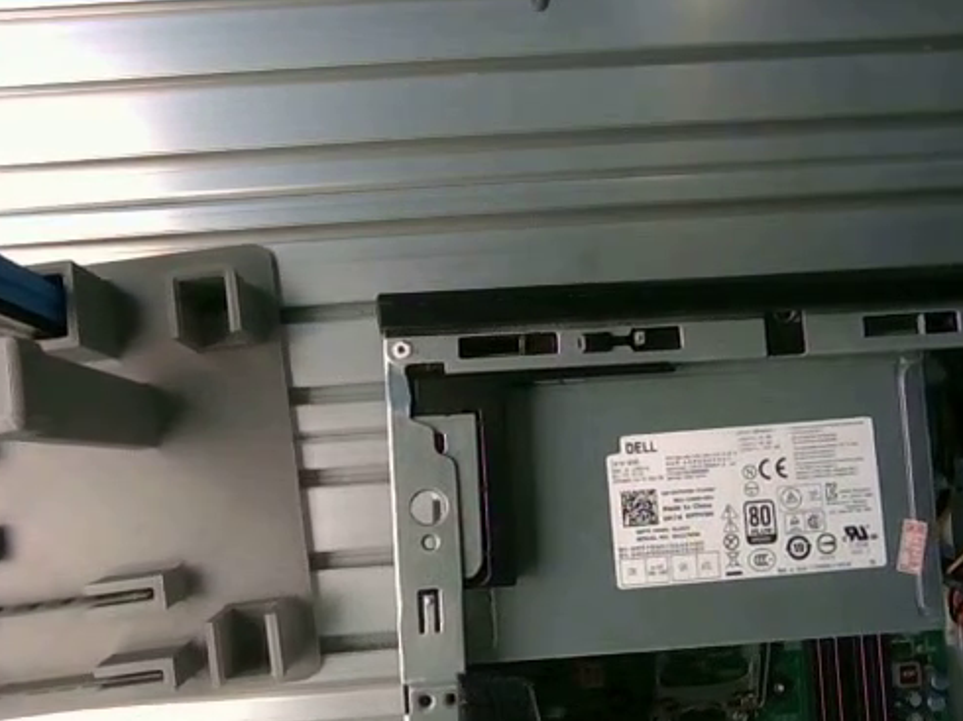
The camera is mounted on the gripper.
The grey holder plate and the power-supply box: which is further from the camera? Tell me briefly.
The grey holder plate is more distant.
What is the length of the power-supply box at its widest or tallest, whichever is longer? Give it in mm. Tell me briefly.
I make the power-supply box about 120 millimeters.
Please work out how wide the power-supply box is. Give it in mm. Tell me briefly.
78 millimeters or so.
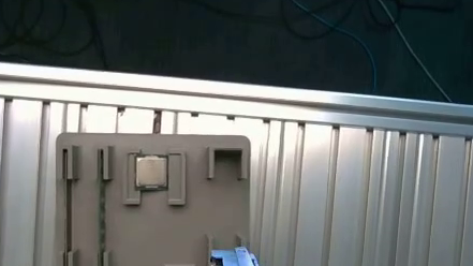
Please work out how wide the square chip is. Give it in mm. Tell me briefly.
32 millimeters or so.
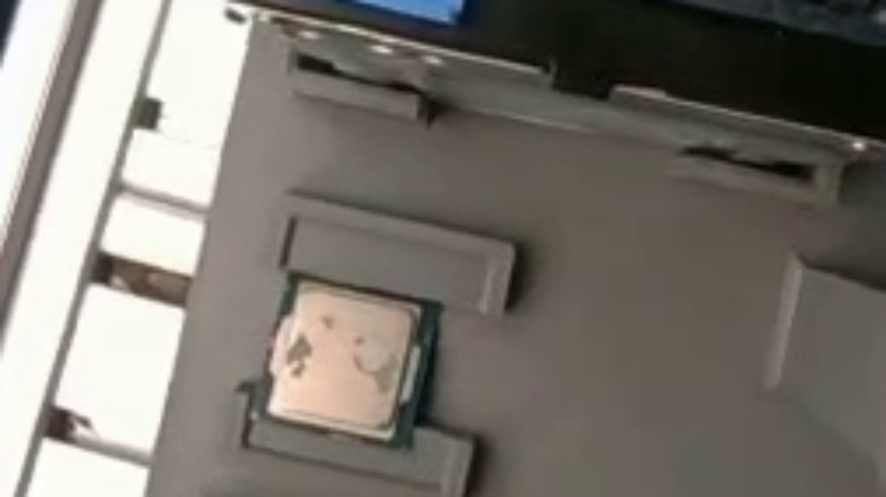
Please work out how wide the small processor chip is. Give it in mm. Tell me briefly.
37 millimeters or so.
